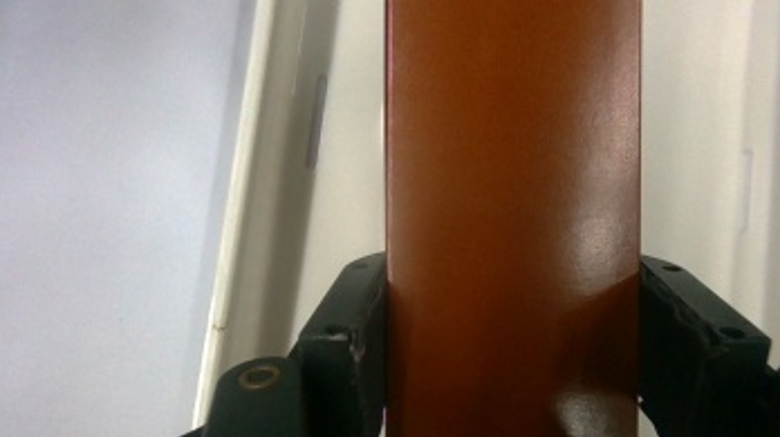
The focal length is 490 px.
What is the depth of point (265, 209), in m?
0.160
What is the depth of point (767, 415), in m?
0.068
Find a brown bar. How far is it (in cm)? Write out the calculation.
Location: (512, 117)
Edges: (391, 268), (635, 268)
Size in pixels = 635 - 391 = 244 px
Physical size ≈ 4.4 cm
Depth = focal length · physical size / size in pixels = 490 · 4.4 / 244 = 8.8 cm
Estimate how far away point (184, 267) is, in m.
0.169
